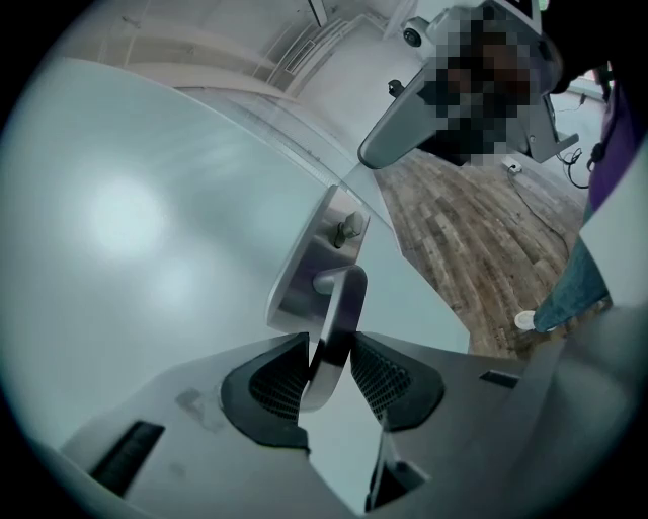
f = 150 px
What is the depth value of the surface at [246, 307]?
36 cm.
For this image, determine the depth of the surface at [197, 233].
35 cm.
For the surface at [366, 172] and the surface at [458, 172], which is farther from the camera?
The surface at [366, 172].
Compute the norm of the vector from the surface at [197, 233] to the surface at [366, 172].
272 cm.
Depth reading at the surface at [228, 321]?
31 cm.
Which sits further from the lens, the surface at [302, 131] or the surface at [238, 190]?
The surface at [302, 131].
